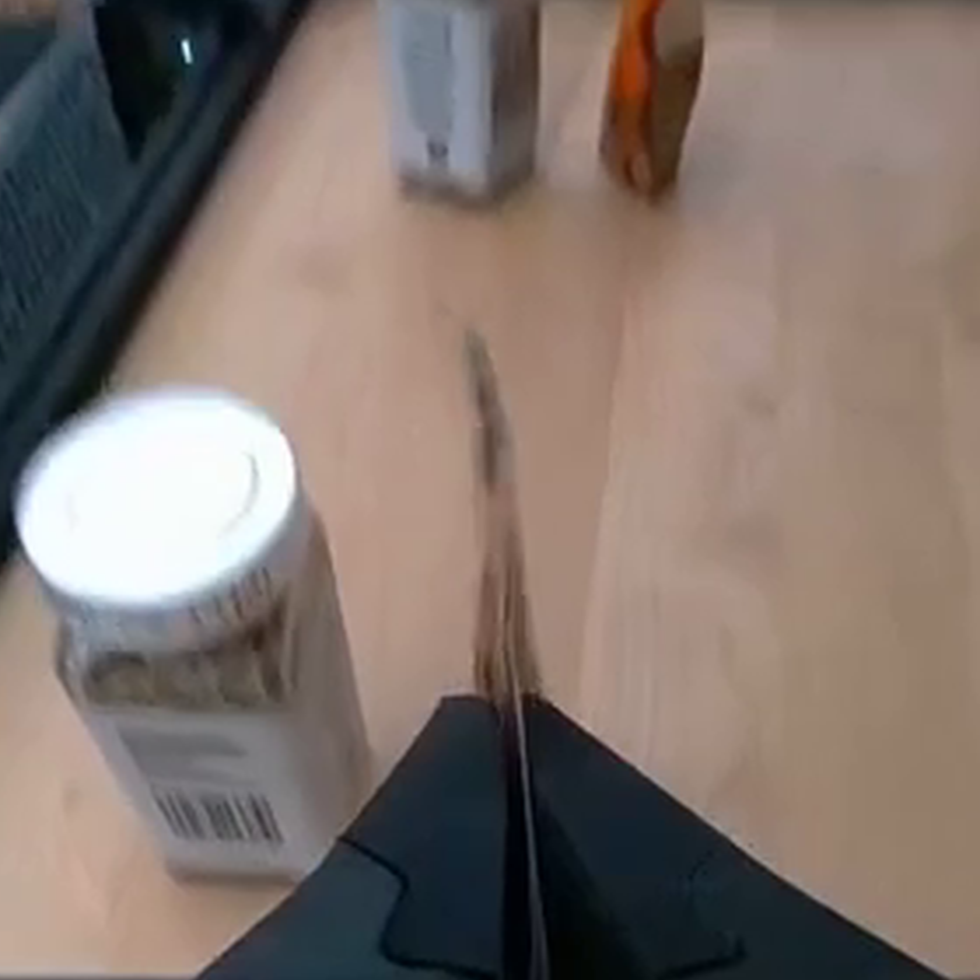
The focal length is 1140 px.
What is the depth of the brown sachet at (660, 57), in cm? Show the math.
True size ~ 2.9 cm
Edges: (613, 50), (700, 63)
Size in pixels = sqrt((700 - 613)**2 + (63 - 50)**2) = 88 px
Distance from the camera = focal length * true size / size in pixels = 1140 * 2.9 / 88 = 37.6 cm
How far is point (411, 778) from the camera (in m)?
0.09
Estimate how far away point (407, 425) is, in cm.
33.7
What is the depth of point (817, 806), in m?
0.25
